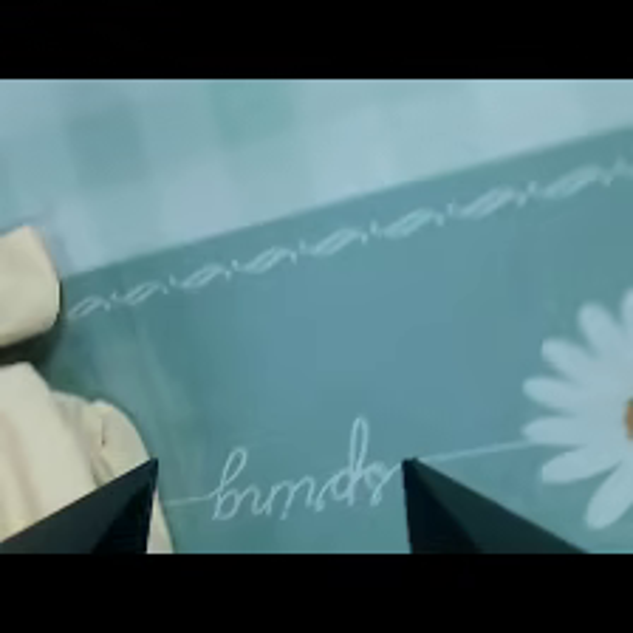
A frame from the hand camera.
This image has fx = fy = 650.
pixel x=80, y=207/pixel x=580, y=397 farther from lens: pixel x=80, y=207
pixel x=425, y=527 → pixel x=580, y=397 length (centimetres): 15.4
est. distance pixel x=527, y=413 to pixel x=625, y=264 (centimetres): 7.8
